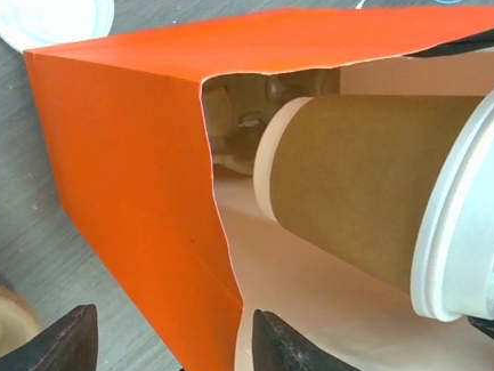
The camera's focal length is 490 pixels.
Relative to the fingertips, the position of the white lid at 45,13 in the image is higher.
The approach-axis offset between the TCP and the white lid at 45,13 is 269 mm.
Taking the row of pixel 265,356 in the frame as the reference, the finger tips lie above it.
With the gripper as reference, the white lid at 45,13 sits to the left.
